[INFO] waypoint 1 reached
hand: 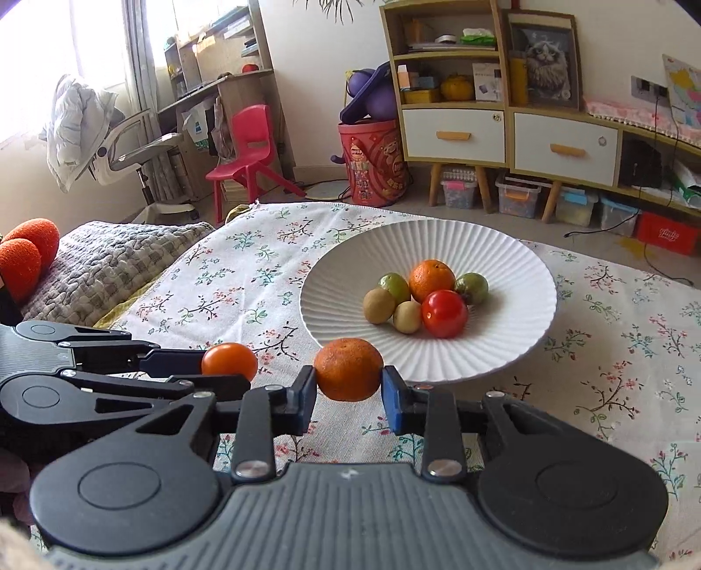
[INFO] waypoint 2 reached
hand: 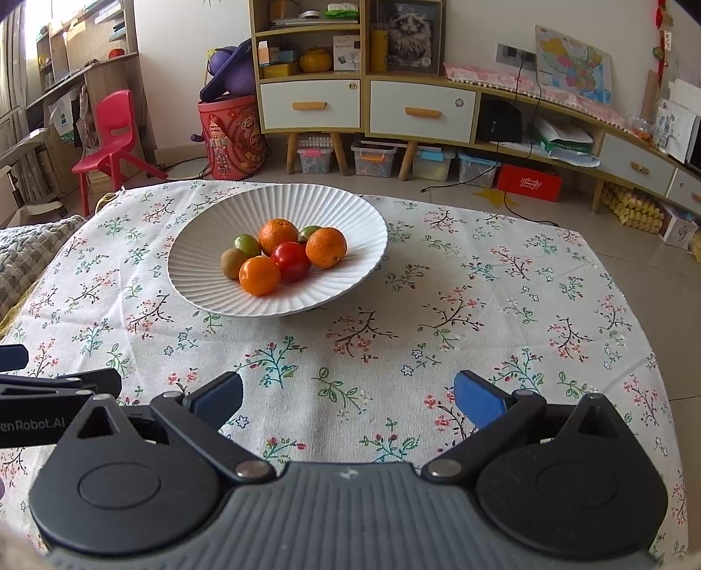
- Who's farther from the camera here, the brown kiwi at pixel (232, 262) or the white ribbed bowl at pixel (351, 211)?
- the white ribbed bowl
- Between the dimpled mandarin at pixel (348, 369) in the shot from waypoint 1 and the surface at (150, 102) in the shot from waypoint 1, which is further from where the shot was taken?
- the surface at (150, 102) in the shot from waypoint 1
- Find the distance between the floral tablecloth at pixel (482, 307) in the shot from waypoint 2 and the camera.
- about 0.292 meters
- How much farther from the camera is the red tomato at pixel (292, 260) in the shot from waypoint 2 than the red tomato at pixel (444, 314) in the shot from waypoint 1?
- 0.046 meters
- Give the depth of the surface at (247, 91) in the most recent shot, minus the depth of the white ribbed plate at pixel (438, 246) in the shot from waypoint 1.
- 0.704 meters
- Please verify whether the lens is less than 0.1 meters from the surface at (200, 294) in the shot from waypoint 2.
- no
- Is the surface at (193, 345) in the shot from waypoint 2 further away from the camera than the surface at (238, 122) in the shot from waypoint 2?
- no
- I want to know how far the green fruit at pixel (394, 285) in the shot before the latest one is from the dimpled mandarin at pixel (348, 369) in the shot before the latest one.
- about 0.155 meters
